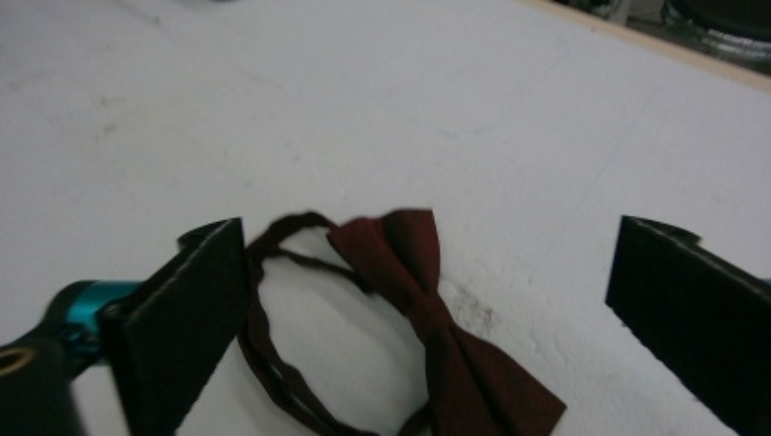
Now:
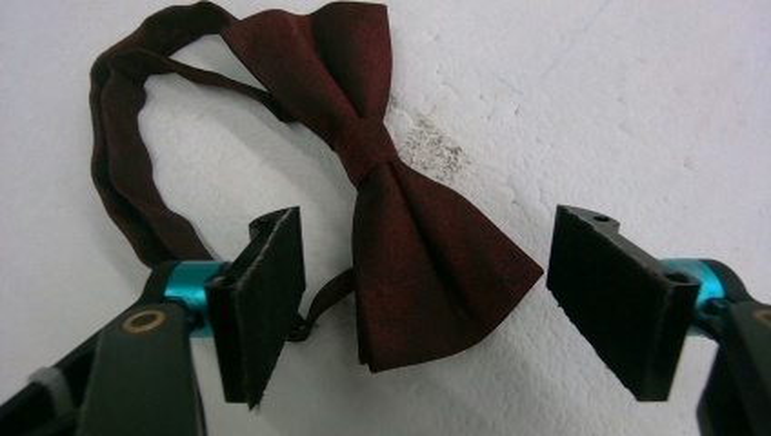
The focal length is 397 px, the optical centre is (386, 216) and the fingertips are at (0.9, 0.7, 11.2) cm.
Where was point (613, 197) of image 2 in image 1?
[611, 344]
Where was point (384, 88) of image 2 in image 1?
[437, 270]
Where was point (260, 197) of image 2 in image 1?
[349, 350]
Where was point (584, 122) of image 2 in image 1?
[580, 287]
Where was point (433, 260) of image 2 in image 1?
[485, 400]
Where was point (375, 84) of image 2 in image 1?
[431, 268]
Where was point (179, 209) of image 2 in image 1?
[289, 361]
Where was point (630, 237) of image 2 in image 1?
[628, 376]
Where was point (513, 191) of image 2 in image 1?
[535, 342]
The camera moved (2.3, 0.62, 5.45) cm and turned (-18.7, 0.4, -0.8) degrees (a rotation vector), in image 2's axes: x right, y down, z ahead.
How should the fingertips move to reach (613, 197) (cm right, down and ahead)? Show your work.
Same point in image 1: (611, 344)
Lens distortion: small, but the shift is too small to rely on once the turn is undone
Depth ≈ 13.3 cm
Right of the camera = (x - centre x) × depth / focal length = (613 - 386) × 13.3 / 397 = 7.6 cm
Down from the camera = (y - centre y) × depth / focal length = (197 - 216) × 13.3 / 397 = -0.6 cm
From the fingertips = (right, down, depth) - fingertips = (7.6, -0.6, 13.3) - (0.9, 0.7, 11.2) = (6.7, -1.3, 2.1) cm
Would closing now pinch that exact spot? no
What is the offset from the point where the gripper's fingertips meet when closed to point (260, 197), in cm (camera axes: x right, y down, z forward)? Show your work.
Same point in image 1: (349, 350)
Lens distortion: small
Corrected for the turn = (349, 350) rotated by (18.7, -0.4, 0.8) degrees = (347, 215)
Shift in x = 347 - 260 = 87 px
Pixels from centre = 347 - 386 = -39 px
Depth = (focal length × move right - pixels from centre × move ahead) / shift = (397 × 2.3 - (-39) × 5.45) / 87 = (913.1 - (-212.55)) / 87 = 1125.65 / 87 = 12.9 cm
Right of the camera = (x - centre x) × depth / focal length = (260 - 386) × 12.9 / 397 = -4.1 cm
Down from the camera = (y - centre y) × depth / focal length = (197 - 216) × 12.9 / 397 = -0.6 cm
From the fingertips = (right, down, depth) - fingertips = (-4.1, -0.6, 12.9) - (0.9, 0.7, 11.2) = (-5.0, -1.3, 1.7) cm
Would closing now pinch that exact spot? no
